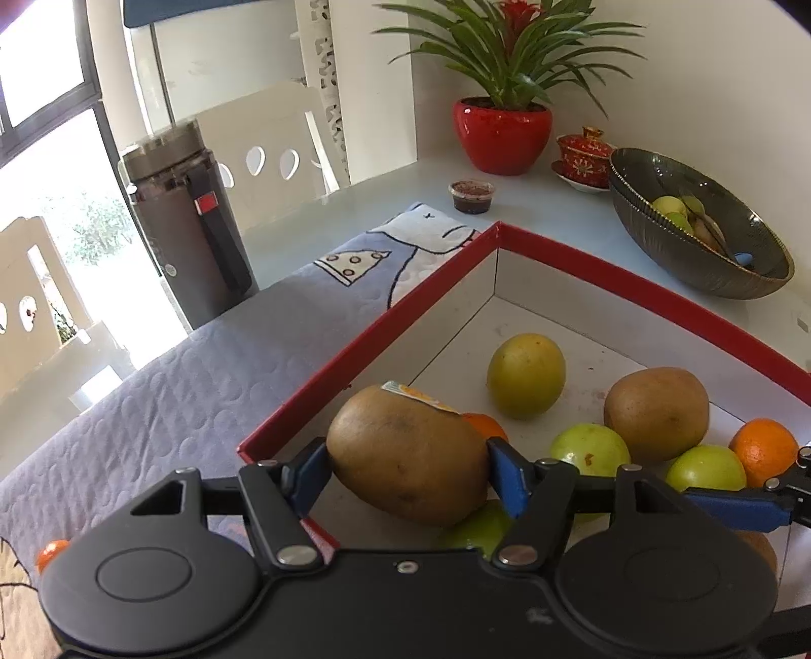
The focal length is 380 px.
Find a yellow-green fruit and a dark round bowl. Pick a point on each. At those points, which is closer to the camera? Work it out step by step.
Yellow-green fruit: pixel (527, 369), depth ~ 19.2 cm
Dark round bowl: pixel (640, 177), depth ~ 37.4 cm
Comparison: 19.2 < 37.4
Closer to the camera: yellow-green fruit
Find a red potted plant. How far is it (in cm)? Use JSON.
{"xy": [522, 49], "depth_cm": 35.6}
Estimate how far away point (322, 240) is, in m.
0.411
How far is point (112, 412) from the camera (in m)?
0.221
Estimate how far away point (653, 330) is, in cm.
21.3
